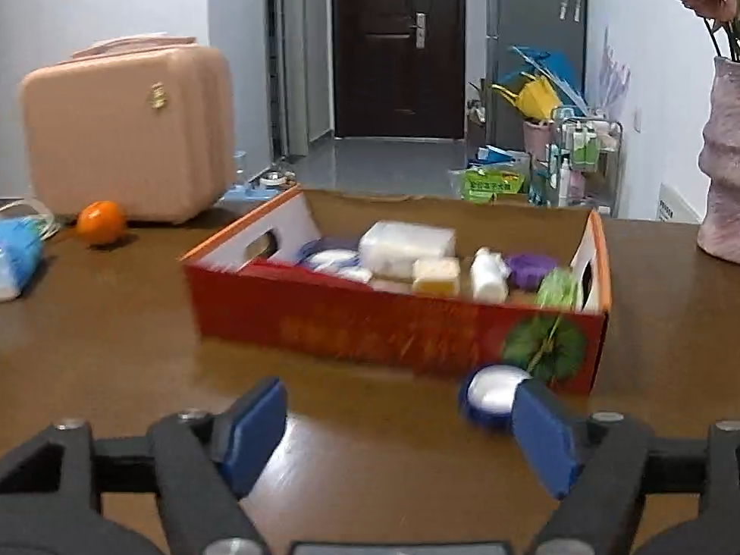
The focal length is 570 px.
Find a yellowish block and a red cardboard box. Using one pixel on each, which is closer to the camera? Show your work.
Yellowish block: at (437, 276), depth: about 49.7 cm
Red cardboard box: at (386, 323), depth: about 40.1 cm
Depths: 40.1 < 49.7
Closer: red cardboard box
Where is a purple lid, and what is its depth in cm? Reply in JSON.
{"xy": [530, 270], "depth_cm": 53.8}
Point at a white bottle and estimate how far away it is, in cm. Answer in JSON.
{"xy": [488, 274], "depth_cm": 51.8}
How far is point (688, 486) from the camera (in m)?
0.086
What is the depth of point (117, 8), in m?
2.687
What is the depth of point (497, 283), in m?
0.498
